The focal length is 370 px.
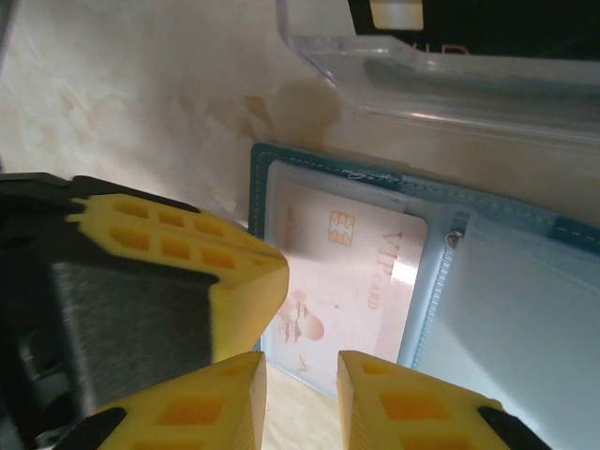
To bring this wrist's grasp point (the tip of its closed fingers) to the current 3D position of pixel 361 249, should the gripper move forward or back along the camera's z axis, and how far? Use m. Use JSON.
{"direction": "forward", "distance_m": 0.030}

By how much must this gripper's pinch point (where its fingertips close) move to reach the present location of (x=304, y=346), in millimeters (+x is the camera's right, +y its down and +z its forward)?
(1, 14, 61)

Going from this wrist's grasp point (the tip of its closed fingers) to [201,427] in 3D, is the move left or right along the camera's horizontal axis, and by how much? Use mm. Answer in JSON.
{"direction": "left", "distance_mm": 16}

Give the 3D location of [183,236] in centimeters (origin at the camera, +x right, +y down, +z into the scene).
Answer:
(-3.3, 0.2, 10.4)

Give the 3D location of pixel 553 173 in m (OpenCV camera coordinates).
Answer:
(0.066, -0.014, 0.094)

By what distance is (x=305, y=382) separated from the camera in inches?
6.42

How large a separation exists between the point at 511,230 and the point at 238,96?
0.338ft

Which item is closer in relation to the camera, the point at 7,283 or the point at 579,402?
the point at 7,283

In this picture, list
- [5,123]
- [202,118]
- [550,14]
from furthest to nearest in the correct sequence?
1. [5,123]
2. [202,118]
3. [550,14]

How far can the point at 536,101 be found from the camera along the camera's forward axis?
91 millimetres

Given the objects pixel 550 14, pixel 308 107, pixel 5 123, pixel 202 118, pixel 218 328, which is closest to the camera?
pixel 550 14

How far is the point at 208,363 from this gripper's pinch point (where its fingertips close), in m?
0.026

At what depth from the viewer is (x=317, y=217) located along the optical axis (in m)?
0.129

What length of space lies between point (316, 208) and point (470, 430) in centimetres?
8.3

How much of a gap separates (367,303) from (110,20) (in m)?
0.164

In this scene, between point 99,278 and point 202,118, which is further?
point 202,118

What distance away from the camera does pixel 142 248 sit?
92mm

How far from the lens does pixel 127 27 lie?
0.158 meters

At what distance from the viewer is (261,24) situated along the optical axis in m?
0.124

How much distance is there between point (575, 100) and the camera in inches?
3.40

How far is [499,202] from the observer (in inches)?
3.99

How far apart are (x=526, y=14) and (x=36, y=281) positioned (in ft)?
0.354

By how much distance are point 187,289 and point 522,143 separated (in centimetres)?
9.3

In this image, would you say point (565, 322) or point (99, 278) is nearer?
point (99, 278)

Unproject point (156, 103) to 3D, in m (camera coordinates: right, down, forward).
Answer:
(-0.065, -0.056, 0.165)

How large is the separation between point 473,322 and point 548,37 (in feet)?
0.258

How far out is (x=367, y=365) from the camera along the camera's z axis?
0.080m
